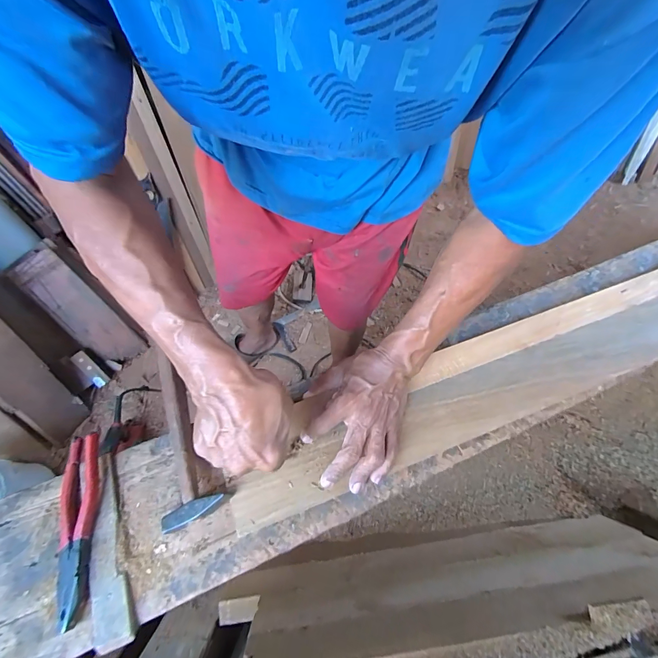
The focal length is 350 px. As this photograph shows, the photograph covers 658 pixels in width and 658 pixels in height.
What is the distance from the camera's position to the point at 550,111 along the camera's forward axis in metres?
0.231

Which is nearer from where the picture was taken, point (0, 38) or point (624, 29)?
point (624, 29)

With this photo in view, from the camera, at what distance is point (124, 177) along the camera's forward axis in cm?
31.7

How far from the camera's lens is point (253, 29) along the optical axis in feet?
0.680

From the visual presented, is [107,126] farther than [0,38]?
Yes

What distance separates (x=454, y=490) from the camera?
2.878 feet

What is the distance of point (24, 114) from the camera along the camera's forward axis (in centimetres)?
23.5

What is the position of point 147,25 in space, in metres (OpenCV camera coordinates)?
(-0.109, -0.182, 0.206)

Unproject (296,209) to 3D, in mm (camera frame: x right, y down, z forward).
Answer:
(-50, -183, 528)

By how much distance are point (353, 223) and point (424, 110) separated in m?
0.283

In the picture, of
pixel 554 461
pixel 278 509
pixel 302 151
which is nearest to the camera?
pixel 302 151

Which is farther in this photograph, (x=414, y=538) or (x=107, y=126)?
(x=414, y=538)

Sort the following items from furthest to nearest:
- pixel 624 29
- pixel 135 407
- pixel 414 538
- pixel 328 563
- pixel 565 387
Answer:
1. pixel 135 407
2. pixel 414 538
3. pixel 328 563
4. pixel 565 387
5. pixel 624 29

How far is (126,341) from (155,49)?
105.5cm

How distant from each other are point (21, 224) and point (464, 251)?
1258 mm

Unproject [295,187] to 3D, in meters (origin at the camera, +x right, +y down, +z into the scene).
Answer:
(-0.049, -0.204, 0.497)

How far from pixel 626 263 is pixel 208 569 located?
2.570 feet

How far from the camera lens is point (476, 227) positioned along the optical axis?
0.377 m

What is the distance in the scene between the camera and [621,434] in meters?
0.882

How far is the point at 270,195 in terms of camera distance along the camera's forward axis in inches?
20.64

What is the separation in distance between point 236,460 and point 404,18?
340mm

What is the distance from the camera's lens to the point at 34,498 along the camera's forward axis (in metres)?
0.413

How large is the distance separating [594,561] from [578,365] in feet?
1.384
